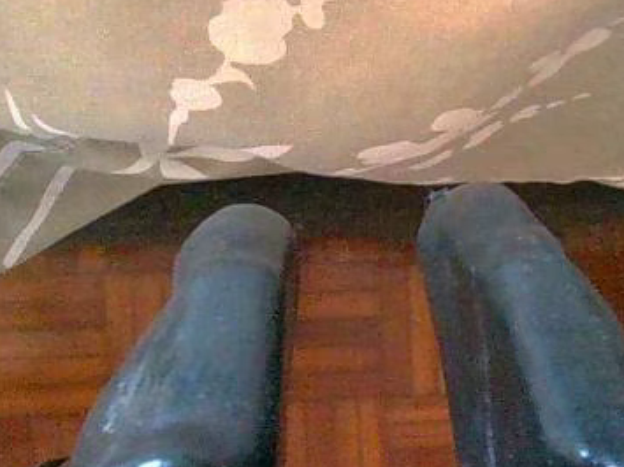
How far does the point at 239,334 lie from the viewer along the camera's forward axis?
6.5 cm

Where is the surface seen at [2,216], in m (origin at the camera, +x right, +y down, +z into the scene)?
(-0.114, -0.006, 0.271)

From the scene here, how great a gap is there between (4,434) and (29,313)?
11.5 centimetres

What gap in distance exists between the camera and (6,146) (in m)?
0.256

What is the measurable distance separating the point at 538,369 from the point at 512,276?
1.3 cm

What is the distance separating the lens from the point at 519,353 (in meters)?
0.062

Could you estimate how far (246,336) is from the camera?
0.065 metres

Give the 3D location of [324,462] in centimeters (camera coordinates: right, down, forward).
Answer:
(1.2, 22.2, 67.3)

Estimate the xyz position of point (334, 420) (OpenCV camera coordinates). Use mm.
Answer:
(22, 180, 672)

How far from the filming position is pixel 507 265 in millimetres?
72

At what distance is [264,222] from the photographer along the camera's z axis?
0.317ft

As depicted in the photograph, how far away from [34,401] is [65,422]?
34 millimetres

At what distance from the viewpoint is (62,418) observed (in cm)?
64.9

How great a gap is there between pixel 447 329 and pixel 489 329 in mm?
16

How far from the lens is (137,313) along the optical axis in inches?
25.56

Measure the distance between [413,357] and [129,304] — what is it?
10.59 inches

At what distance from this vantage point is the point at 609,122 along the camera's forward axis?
0.816 ft
